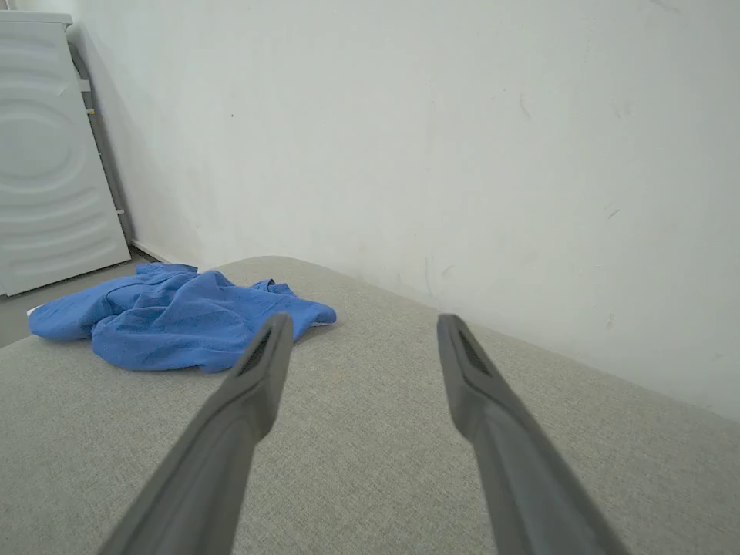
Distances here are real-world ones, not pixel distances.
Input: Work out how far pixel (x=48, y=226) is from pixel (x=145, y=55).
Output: ~35 inches
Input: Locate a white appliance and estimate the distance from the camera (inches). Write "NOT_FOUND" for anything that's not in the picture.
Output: (x=15, y=155), 51 inches
